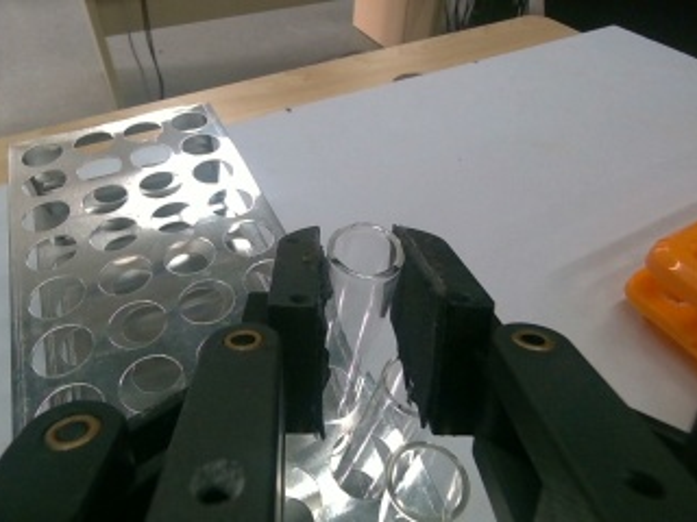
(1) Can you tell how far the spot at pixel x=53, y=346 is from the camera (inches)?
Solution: 5.7in
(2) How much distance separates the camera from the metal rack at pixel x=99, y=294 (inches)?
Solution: 6.2in
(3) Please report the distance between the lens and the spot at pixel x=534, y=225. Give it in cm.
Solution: 30.9cm
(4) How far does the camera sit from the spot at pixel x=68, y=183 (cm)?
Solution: 19.8cm
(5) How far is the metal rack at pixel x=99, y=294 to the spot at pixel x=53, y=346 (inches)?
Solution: 0.9in
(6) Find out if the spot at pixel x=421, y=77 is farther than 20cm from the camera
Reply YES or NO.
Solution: YES
